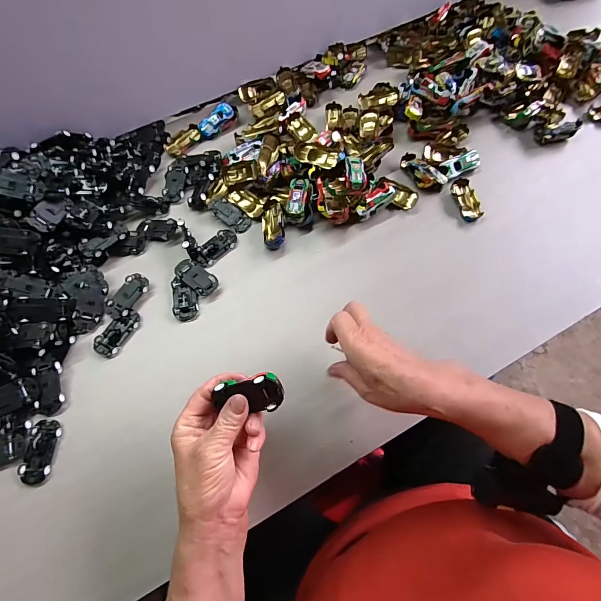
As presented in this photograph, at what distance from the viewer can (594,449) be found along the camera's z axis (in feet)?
0.919

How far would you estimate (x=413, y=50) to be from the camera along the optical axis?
632 millimetres

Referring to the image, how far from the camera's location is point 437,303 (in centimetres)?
49.0

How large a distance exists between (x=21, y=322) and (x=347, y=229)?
1.399 ft

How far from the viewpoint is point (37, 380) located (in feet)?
1.359

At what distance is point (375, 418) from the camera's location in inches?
15.79

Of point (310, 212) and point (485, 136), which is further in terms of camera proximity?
point (485, 136)

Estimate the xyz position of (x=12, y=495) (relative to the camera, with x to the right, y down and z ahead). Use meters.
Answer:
(-0.303, 0.206, 0.378)

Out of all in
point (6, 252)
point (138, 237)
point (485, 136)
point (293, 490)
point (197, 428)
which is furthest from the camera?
point (485, 136)

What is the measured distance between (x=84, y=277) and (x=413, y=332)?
0.431 meters

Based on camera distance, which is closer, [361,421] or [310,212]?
[361,421]

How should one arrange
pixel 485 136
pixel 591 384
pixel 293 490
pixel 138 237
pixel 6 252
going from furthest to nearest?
pixel 591 384 → pixel 485 136 → pixel 138 237 → pixel 6 252 → pixel 293 490

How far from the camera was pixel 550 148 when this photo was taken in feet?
1.837

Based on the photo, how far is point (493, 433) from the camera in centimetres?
29.6

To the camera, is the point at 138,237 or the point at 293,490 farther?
the point at 138,237

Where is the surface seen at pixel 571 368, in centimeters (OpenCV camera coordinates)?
(77.1, 19.3, 102.3)

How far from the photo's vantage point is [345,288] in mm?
481

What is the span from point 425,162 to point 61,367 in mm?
563

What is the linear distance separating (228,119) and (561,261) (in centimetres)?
54.6

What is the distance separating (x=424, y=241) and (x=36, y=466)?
1.757 ft

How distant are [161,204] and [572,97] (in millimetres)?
677

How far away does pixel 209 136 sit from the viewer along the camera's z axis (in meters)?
0.581

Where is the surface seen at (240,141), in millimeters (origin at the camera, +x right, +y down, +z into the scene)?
(-95, -251, 565)
